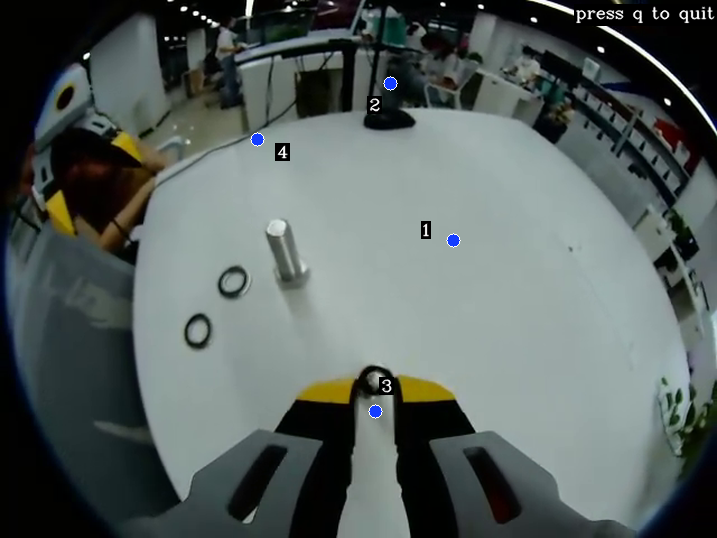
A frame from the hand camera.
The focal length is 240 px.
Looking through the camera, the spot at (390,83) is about 143 cm away.
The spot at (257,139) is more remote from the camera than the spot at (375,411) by 19 cm.
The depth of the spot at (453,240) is 25 cm.
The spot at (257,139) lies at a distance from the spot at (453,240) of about 38 cm.
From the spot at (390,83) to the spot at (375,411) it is 207 cm.
